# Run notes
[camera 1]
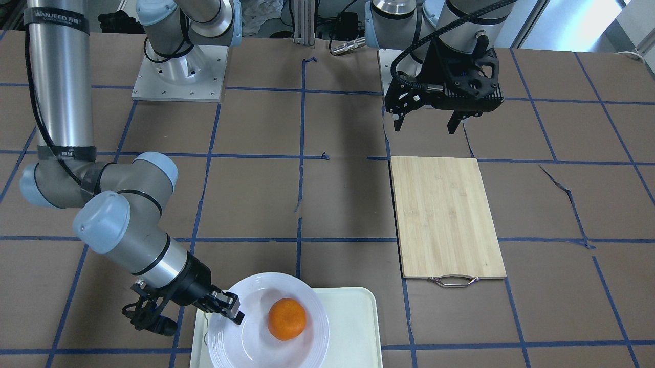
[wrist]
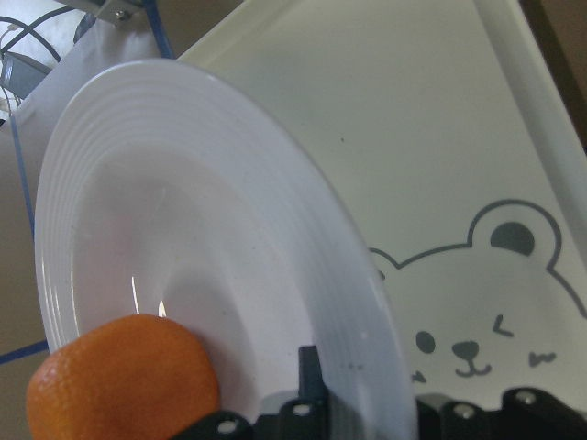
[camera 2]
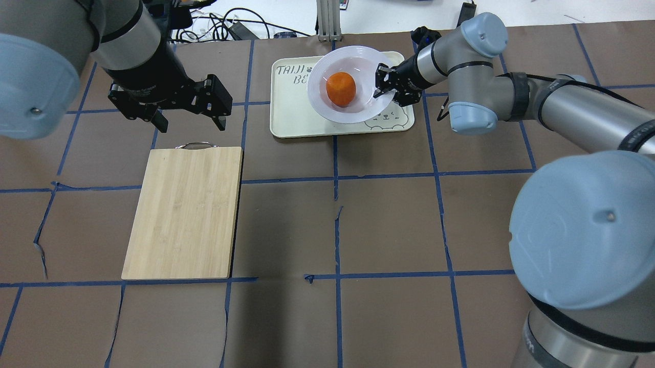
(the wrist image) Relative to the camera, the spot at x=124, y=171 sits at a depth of 163 millimetres.
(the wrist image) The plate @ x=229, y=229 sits 156 millimetres from the camera.
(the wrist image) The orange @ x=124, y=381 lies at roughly 155 millimetres from the camera.
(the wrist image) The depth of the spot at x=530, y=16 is 176 millimetres.
